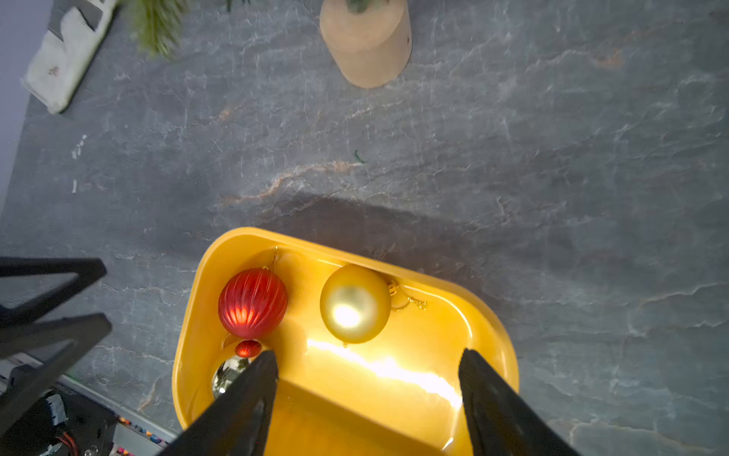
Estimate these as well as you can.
If you read the photo like a line of Hebrew text, does the red bauble at (x=254, y=296) come before or after the middle? Format: JSON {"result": "after"}
Which side of the image centre is crowded by the red bauble at (x=254, y=296), right or left? Format: JSON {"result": "left"}
